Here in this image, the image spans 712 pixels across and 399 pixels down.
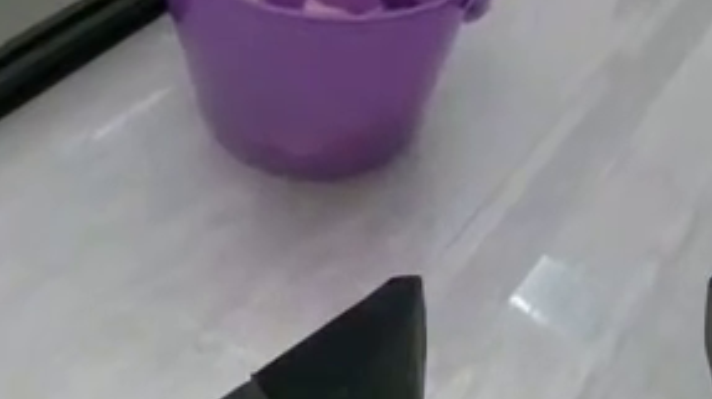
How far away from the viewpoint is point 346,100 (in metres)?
0.332

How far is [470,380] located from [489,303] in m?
0.038

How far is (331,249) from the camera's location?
0.365 m

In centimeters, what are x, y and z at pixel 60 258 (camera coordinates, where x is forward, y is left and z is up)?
(35.4, 11.9, -2.4)

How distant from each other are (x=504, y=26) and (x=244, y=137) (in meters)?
0.176

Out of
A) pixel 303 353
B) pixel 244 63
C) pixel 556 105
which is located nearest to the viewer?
pixel 303 353

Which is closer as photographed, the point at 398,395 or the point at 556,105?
the point at 398,395

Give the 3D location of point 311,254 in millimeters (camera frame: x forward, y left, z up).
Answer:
(363, 18, -24)

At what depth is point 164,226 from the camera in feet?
1.200

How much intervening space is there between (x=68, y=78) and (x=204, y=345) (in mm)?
158

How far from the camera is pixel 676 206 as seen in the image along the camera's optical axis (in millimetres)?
390

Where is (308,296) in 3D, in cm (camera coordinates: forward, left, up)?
(35.0, 1.9, -4.1)

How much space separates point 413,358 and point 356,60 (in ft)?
0.741

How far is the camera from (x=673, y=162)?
0.408 metres

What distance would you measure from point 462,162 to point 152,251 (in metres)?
0.149

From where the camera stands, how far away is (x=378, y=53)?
30.7 cm

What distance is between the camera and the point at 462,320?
348 mm

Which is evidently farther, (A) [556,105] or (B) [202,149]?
(A) [556,105]

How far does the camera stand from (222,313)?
1.126ft

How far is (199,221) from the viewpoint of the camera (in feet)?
1.209

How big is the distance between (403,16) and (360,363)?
22.7cm

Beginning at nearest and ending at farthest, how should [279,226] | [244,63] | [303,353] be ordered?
[303,353] < [244,63] < [279,226]

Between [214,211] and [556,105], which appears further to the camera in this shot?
[556,105]
